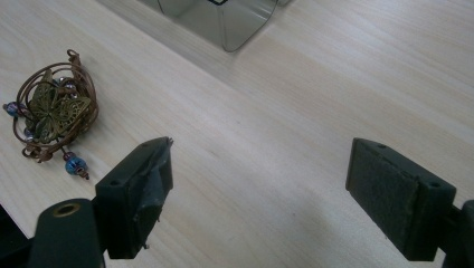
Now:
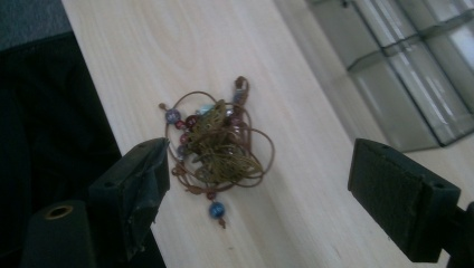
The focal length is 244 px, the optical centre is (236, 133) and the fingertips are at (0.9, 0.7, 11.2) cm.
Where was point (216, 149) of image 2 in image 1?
[51, 108]
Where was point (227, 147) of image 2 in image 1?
[60, 101]
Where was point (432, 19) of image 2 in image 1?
out of view
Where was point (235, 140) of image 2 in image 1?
[64, 90]
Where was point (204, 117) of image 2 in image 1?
[34, 90]
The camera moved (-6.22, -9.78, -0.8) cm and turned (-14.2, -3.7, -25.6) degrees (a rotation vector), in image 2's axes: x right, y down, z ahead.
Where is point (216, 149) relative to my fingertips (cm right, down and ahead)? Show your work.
Match in image 1: (51, 108)
Lens distortion: small
Without the rotation = (51, 108) rotated by (14.2, 3.7, 25.6) degrees = (101, -32)
Disparity in y = -32 - 149 = -181 px
Pixels from centre = -32 - 133 = -165 px
Depth = (focal length · move down - pixels from centre · move ahead) / disparity = (244 · (-9.78) - (-165) · (-0.8)) / (-181) = (-2386.32 - 132) / (-181) = -2518.32 / (-181) = 13.9 cm
Right of the camera = (x - centre x) · depth / focal length = (216 - 236) · 13.9 / 244 = -1.1 cm
Down from the camera = (y - centre y) · depth / focal length = (149 - 133) · 13.9 / 244 = 0.9 cm
From the fingertips = (right, down, depth) - fingertips = (-1.1, 0.9, 13.9) - (0.9, 0.7, 11.2) = (-2.0, 0.2, 2.7) cm
Would the fingertips close on that exact spot? no
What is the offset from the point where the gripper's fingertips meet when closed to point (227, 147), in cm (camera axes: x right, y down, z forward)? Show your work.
Match in image 1: (60, 101)
Lens distortion: small
Without the rotation = (60, 101) rotated by (14.2, 3.7, 25.6) degrees = (112, -36)
Disparity in y = -36 - 147 = -183 px
Pixels from centre = -36 - 133 = -169 px
Depth = (focal length · move down - pixels from centre · move ahead) / disparity = (244 · (-9.78) - (-169) · (-0.8)) / (-183) = (-2386.32 - 135.2) / (-183) = -2521.52 / (-183) = 13.8 cm
Right of the camera = (x - centre x) · depth / focal length = (227 - 236) · 13.8 / 244 = -0.5 cm
Down from the camera = (y - centre y) · depth / focal length = (147 - 133) · 13.8 / 244 = 0.8 cm
From the fingertips = (right, down, depth) - fingertips = (-0.5, 0.8, 13.8) - (0.9, 0.7, 11.2) = (-1.4, 0.1, 2.6) cm
Would the fingertips close on that exact spot? no
